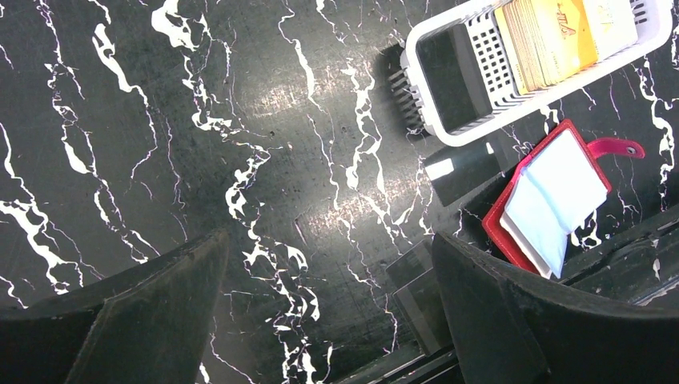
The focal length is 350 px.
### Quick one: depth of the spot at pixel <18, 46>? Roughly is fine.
about 0.25 m

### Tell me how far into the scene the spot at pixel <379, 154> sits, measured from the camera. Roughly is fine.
about 0.33 m

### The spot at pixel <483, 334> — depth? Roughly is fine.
about 0.10 m

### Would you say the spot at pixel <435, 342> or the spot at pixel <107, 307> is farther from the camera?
the spot at pixel <435, 342>

